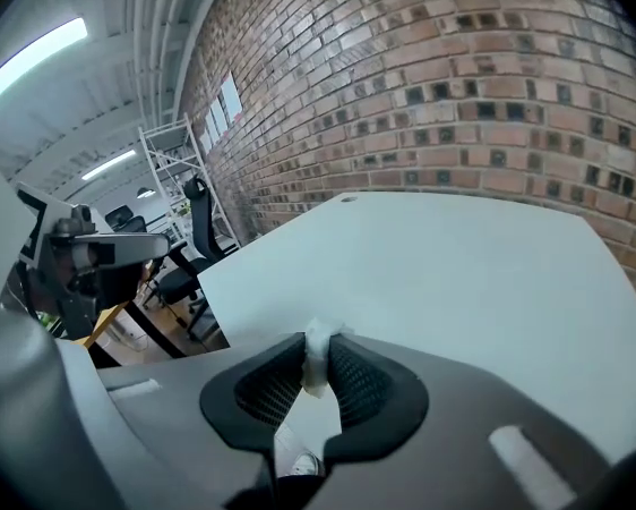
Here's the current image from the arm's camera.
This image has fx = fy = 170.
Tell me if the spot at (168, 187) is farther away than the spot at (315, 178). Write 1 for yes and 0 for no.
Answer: 1
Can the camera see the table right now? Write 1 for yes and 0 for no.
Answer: 1
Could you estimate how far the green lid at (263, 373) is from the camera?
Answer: This image doesn't seem to have a green lid in it.
